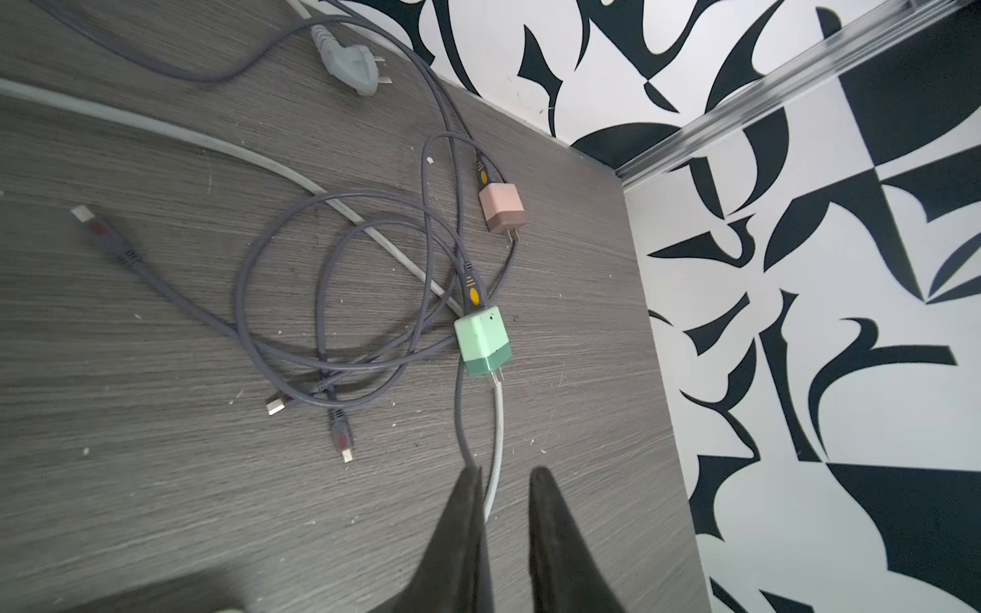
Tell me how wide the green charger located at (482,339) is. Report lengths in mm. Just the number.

42

